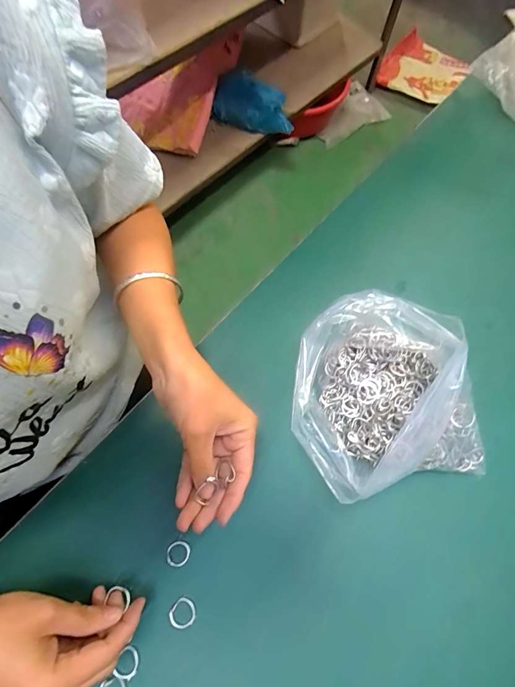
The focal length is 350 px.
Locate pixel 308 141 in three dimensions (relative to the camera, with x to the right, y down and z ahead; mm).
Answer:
(211, -837, 1466)

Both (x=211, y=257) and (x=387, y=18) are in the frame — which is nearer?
(x=211, y=257)

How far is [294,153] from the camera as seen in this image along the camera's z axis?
57.35 inches

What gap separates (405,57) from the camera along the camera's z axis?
163.1cm

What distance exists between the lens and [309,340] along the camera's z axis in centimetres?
31.2

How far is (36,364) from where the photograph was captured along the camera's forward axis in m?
0.22

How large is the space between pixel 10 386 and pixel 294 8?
64.11 inches

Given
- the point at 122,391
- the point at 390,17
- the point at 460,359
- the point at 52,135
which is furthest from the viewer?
the point at 390,17

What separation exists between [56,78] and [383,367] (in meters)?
0.35

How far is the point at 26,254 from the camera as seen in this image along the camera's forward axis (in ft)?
0.66

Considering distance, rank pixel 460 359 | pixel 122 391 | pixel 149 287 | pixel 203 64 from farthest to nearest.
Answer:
pixel 203 64, pixel 122 391, pixel 149 287, pixel 460 359

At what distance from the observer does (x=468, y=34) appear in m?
1.72

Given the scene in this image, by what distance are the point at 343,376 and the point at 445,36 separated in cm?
223.7

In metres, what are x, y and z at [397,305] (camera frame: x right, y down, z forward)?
(0.112, -0.031, 0.285)

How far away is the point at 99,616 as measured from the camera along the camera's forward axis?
0.26m

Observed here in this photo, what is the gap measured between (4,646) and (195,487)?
146mm

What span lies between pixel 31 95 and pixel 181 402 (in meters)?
0.20

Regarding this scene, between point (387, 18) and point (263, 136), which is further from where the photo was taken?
point (387, 18)

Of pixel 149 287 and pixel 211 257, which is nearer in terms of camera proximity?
pixel 149 287

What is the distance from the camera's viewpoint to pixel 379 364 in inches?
14.64

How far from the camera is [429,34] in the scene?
180.4 centimetres

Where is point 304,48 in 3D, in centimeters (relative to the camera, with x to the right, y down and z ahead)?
(17.6, -111.2, 133.5)

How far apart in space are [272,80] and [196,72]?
25.0 centimetres
